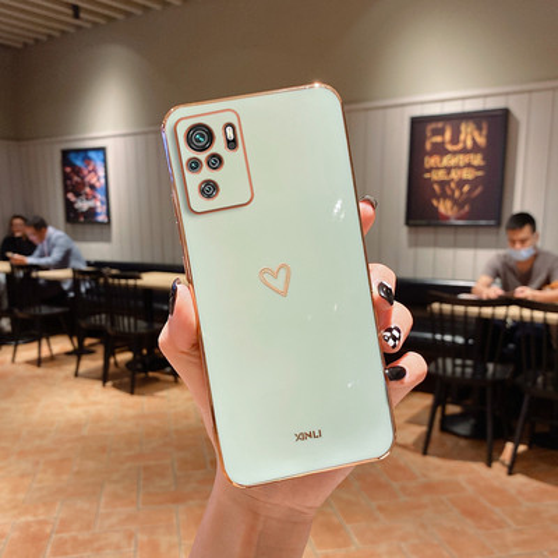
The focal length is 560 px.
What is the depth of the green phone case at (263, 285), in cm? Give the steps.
Edges: (248, 95), (311, 473)
Physical size ≈ 16.5 cm
Apparent size = √((311 − 248)² + (473 − 95)²) = 383 px
Depth = focal length × physical size / apparent size = 560 × 16.5 / 383 = 24.1 cm
